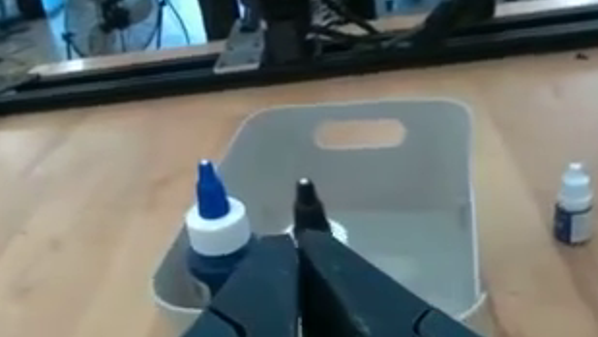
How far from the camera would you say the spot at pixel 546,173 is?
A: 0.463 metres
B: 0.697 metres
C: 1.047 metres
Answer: A
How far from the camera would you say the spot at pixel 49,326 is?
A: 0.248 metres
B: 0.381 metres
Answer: B
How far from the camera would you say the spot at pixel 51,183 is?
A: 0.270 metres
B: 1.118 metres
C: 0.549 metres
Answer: C
